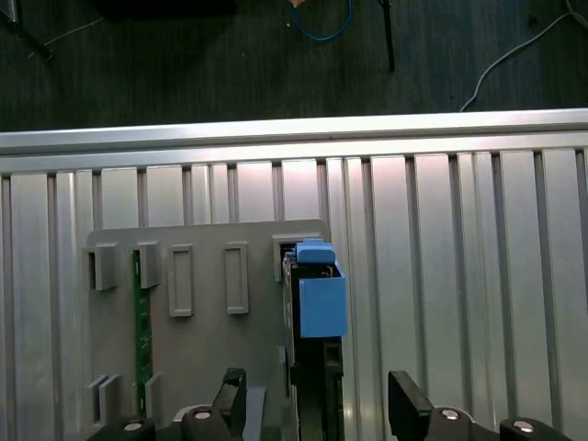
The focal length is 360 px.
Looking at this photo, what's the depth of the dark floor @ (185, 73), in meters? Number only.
1.13
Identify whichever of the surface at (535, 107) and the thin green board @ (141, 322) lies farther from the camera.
surface at (535, 107)
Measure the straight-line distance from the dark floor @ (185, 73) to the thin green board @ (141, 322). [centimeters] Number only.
103
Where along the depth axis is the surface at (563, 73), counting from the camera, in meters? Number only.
1.20
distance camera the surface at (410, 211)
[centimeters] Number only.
33
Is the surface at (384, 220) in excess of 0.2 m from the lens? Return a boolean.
true
